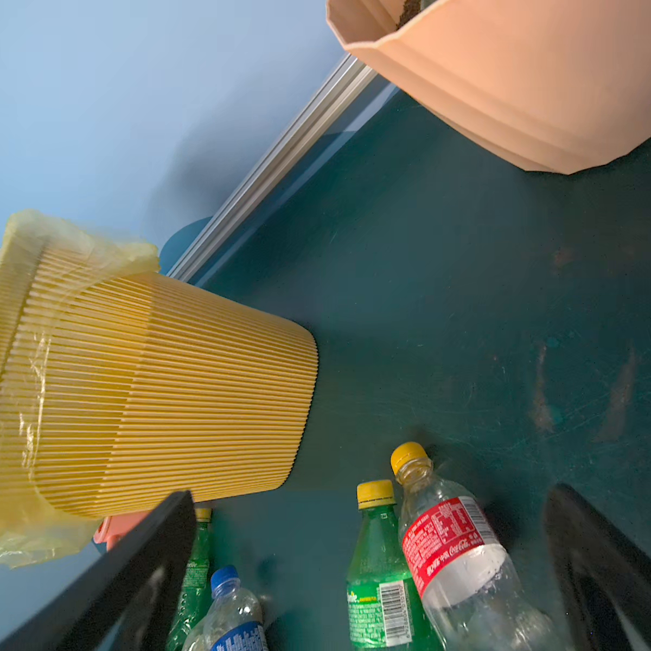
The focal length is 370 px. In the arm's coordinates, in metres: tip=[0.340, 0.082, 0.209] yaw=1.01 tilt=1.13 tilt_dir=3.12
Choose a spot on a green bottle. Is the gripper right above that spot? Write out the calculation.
Green bottle: pixel (390, 622)
Spot straight below the gripper: (599, 488)
Error right in the picture ≈ -0.128 m
Error up in the picture ≈ -0.076 m
Picture right, in the arm's axes = (cos(yaw), sin(yaw)) = (cos(1.01), sin(1.01)) = (0.532, 0.847)
Picture up, in the arm's axes = (-sin(yaw), cos(yaw)) = (-0.847, 0.532)
Move = error right × picture right + error up × picture up = -0.128 × (0.532, 0.847) + (-0.076) × (-0.847, 0.532) = (-0.004, -0.149) m
New position = tip + move = (0.340, 0.082) + (-0.004, -0.149) = (0.336, -0.067) m
Length of the move = √((-0.004)² + (-0.149)²) = 0.149 m
Lined up (within 0.02 m)? 0.149 ≥ 0.02, so no
